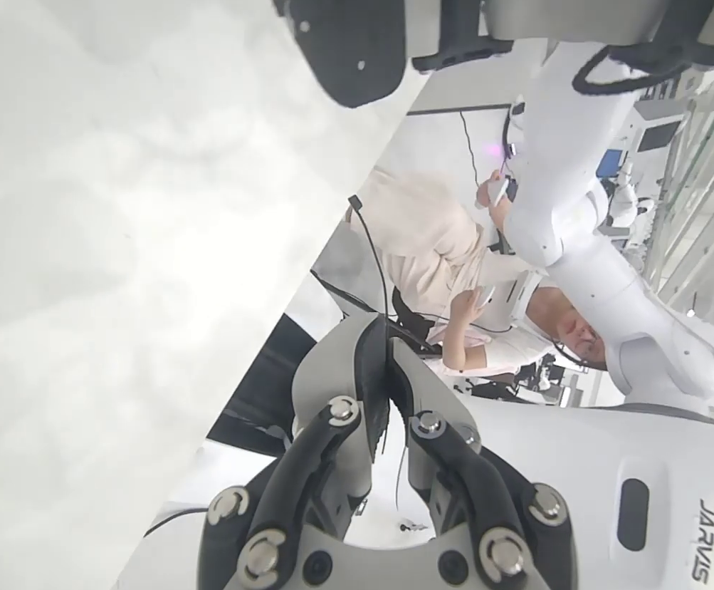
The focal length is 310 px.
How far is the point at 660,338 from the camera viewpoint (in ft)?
1.370

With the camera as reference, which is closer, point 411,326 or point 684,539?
point 684,539

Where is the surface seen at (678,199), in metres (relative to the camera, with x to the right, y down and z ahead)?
(3.961, -1.157, 3.711)

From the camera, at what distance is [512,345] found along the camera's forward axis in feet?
2.927

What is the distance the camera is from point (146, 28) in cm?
21.4

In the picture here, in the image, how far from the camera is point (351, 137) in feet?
1.254

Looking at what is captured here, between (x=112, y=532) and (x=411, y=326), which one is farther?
(x=411, y=326)

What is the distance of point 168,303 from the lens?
0.249 metres

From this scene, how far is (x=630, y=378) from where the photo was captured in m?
0.450

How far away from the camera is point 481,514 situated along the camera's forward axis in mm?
59

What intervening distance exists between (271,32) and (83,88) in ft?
0.502

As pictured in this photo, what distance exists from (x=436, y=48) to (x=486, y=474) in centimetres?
13.0

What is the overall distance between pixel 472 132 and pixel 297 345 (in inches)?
78.91

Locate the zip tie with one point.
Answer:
(356, 202)

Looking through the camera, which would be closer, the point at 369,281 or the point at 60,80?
the point at 60,80

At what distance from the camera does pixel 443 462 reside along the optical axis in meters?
0.072

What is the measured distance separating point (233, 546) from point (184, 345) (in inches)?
9.07

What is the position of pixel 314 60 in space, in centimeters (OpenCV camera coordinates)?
(-1.2, -7.1, 10.6)
